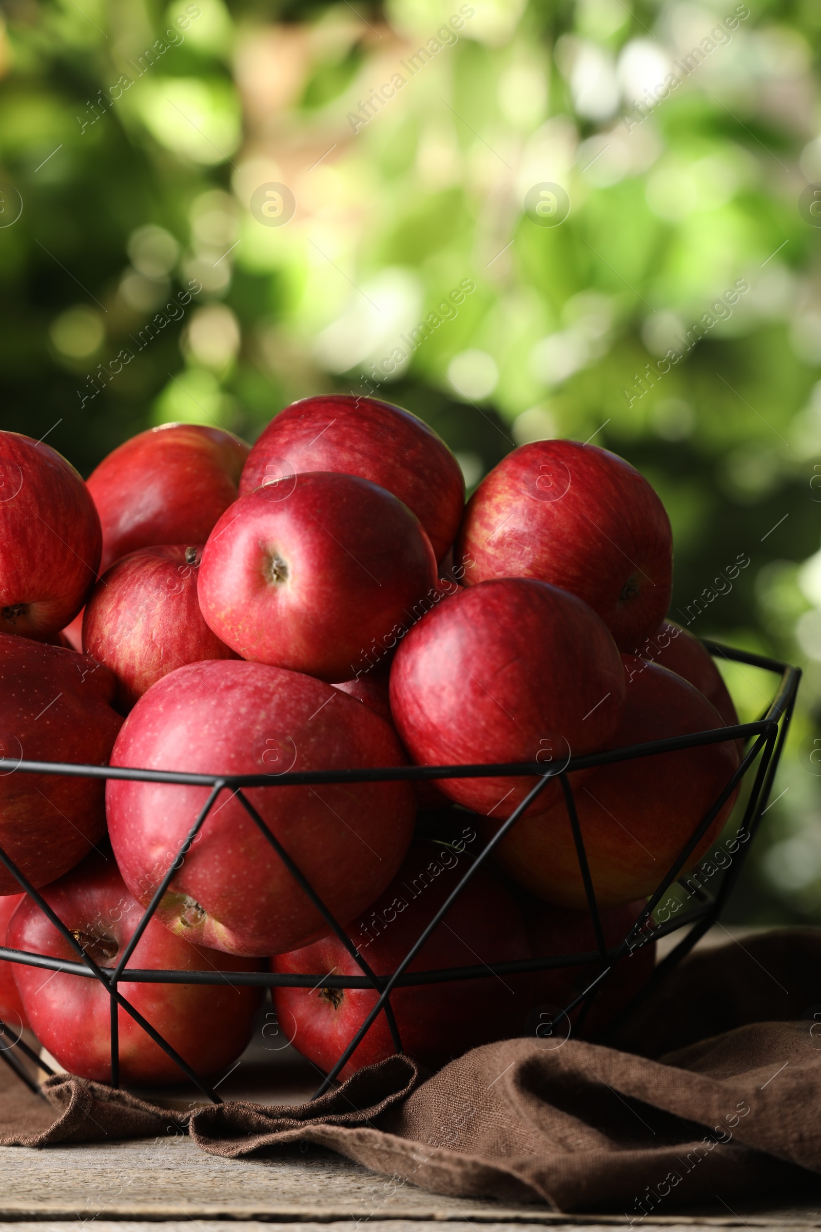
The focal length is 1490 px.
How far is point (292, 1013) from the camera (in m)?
0.433
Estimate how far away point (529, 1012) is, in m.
0.439
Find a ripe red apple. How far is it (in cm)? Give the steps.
Position in the image: (299, 816)
Edge pixels: (127, 719), (383, 887)
Size in the image = √((383 - 127)² + (887 - 719)²) = 306 px
Actual size ≈ 8.0 cm
Distance = focal length × actual size / size in the image = 1490 × 8.0 / 306 = 39.0 cm
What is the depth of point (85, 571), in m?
0.460
